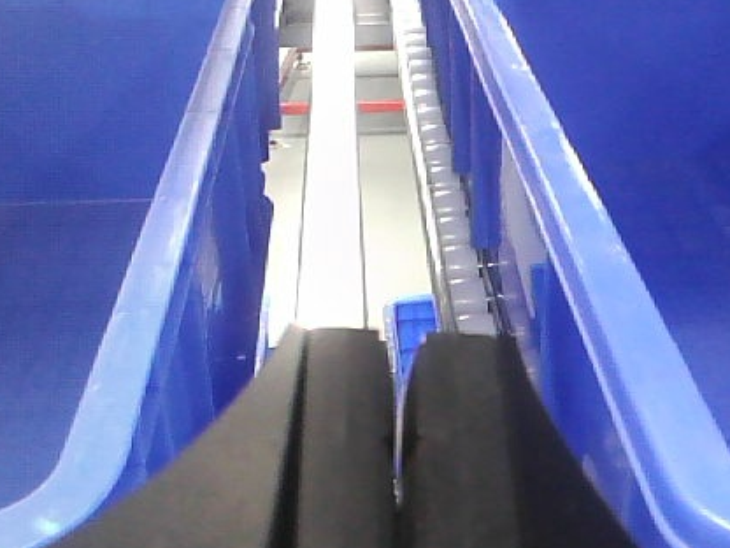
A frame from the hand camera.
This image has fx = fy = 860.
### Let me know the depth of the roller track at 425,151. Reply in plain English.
I'd estimate 699 mm.

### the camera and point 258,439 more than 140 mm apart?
no

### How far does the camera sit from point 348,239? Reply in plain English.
Somewhere near 575 mm.

